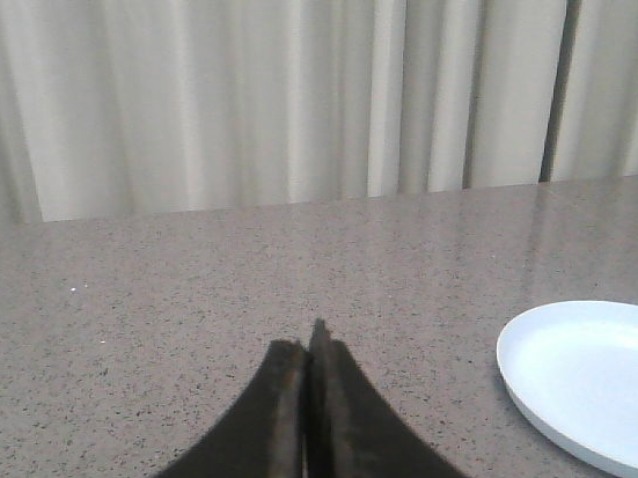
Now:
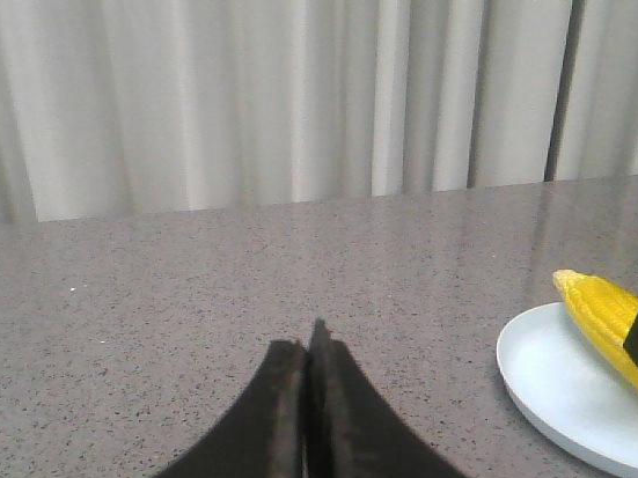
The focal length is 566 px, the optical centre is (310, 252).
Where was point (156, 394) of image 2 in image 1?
[157, 393]
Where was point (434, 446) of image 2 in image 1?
[434, 445]
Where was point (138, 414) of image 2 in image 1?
[138, 414]
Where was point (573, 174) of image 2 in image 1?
[569, 174]
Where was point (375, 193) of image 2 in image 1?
[372, 193]
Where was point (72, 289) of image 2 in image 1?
[73, 290]
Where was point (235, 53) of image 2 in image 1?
[235, 54]
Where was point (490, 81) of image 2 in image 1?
[489, 82]
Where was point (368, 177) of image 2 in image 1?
[368, 178]
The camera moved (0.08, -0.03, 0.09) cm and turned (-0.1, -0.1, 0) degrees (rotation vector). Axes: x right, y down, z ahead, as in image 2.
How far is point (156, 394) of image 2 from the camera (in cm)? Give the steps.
Same point in image 1: (157, 393)
Lens distortion: small
Without the rotation = (157, 393) rotated by (0.1, 0.1, 0) degrees = (158, 392)
Disparity in x = 158 - 156 = 2 px, too small to triangulate
Depth by eye ≈ 39.9 cm
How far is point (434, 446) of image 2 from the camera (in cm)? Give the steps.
Same point in image 1: (434, 445)
Lens distortion: small
Without the rotation = (434, 445) rotated by (0.1, 0.1, 0) degrees = (435, 444)
Disparity in y = 444 - 446 = -2 px, too small to triangulate
Depth by eye ≈ 34.8 cm
